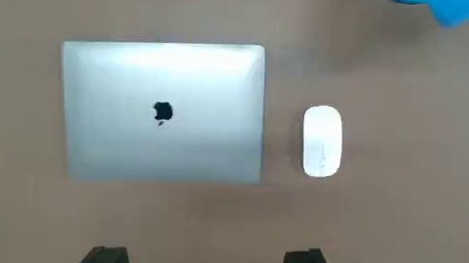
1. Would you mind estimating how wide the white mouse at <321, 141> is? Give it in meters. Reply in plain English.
The physical width of the white mouse at <321, 141> comes out to 0.061 meters.
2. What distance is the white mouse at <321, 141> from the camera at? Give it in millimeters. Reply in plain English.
The white mouse at <321, 141> lies at roughly 558 millimeters from the camera.
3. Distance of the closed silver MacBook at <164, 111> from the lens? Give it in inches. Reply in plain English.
Measured from the camera, the closed silver MacBook at <164, 111> is 22.0 inches away.
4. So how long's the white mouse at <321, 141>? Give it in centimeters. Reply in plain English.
The actual length of the white mouse at <321, 141> is close to 11.3 centimeters.
